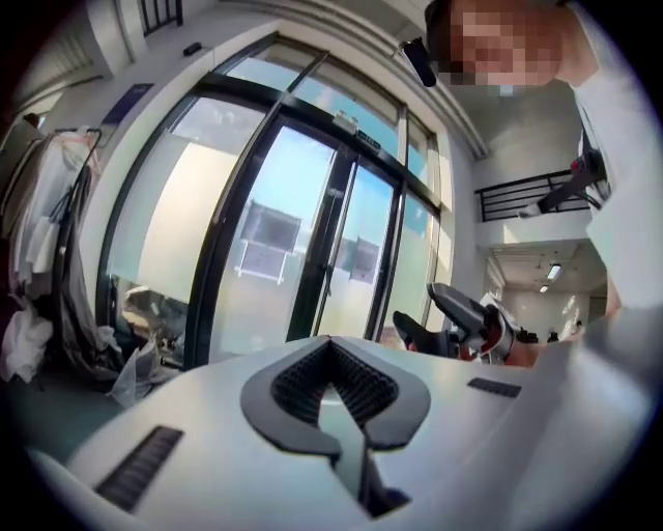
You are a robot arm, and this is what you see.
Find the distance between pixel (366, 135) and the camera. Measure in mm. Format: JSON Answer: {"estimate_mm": 1425}
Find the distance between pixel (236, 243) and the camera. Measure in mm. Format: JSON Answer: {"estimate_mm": 1022}
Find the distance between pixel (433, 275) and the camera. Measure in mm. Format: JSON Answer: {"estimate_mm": 1957}
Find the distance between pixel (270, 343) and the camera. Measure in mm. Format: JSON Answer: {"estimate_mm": 1107}
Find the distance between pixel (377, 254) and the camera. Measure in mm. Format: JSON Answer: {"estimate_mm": 1534}
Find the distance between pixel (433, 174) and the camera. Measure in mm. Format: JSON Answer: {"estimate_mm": 2119}
